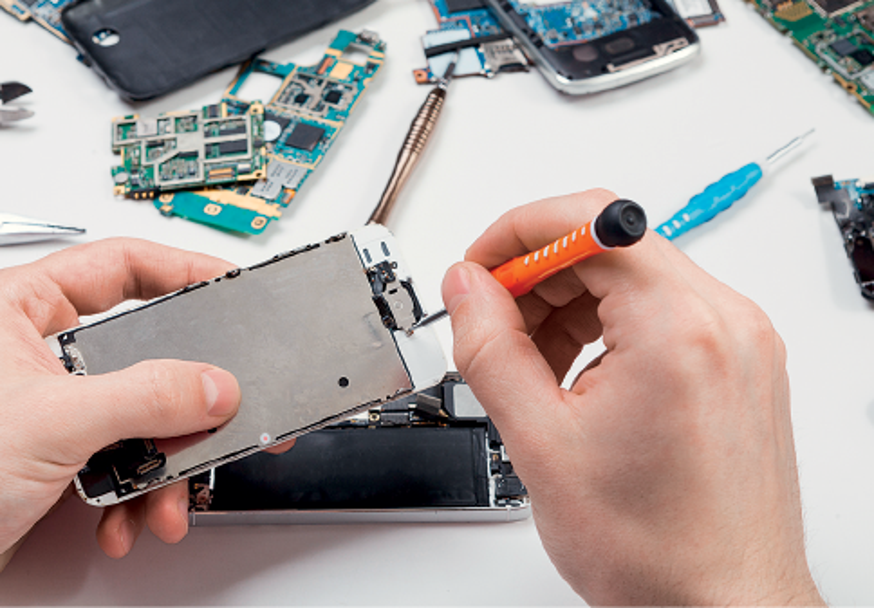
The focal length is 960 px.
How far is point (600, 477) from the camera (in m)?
0.26
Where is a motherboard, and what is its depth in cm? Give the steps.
Pixel: (266, 125)
Edges: (132, 197), (381, 60)
Apparent size = √((381 − 132)² + (197 − 60)²) = 284 px
Real size ≈ 11.7 cm
Depth = focal length × real size / apparent size = 960 × 11.7 / 284 = 39.5 cm
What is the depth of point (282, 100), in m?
0.41
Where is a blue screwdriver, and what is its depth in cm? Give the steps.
Pixel: (725, 193)
Edges: (661, 235), (811, 132)
Apparent size = √((811 − 661)² + (235 − 132)²) = 182 px
Real size ≈ 7.2 cm
Depth = focal length × real size / apparent size = 960 × 7.2 / 182 = 38.0 cm
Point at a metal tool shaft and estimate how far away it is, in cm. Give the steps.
Pixel: (410, 152)
Edges: (376, 222), (441, 87)
Apparent size = √((441 − 376)² + (222 − 87)²) = 150 px
Real size ≈ 6.1 cm
Depth = focal length × real size / apparent size = 960 × 6.1 / 150 = 39.0 cm
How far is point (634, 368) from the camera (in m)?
0.26
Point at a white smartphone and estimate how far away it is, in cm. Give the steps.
Pixel: (271, 349)
Edges: (76, 479), (416, 294)
Apparent size = √((416 − 76)² + (479 − 294)²) = 387 px
Real size ≈ 12.1 cm
Depth = focal length × real size / apparent size = 960 × 12.1 / 387 = 30.0 cm
